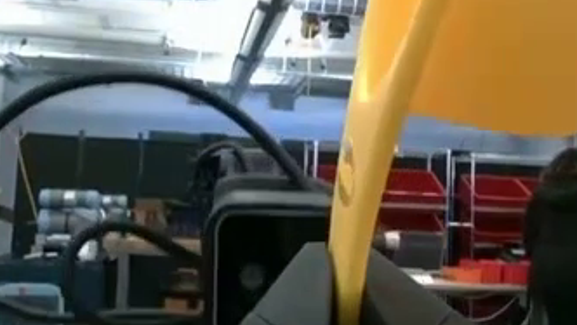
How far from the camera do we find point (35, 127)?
15.975 ft

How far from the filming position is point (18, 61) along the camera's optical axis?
4863mm

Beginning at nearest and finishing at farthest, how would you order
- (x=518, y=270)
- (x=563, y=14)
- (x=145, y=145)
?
(x=563, y=14)
(x=518, y=270)
(x=145, y=145)

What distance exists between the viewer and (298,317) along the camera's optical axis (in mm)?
72

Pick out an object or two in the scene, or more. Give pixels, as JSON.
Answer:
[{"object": "person", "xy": [576, 270]}]

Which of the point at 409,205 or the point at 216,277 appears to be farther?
the point at 409,205

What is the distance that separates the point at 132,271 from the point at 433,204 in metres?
2.694

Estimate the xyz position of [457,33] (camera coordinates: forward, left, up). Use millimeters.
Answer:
(101, -30, 23)

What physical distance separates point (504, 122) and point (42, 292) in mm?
2618

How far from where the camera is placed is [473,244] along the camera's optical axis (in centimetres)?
453.2

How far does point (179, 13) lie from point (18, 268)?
2.932 meters

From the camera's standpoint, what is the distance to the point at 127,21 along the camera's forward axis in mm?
4790

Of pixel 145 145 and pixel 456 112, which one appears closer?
pixel 456 112

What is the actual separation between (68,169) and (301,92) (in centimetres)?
212.6

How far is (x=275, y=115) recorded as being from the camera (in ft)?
16.757

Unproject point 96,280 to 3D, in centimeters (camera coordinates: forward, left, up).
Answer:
(252.6, 87.7, -53.9)

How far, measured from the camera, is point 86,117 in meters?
4.912

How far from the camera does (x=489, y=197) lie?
4668 mm
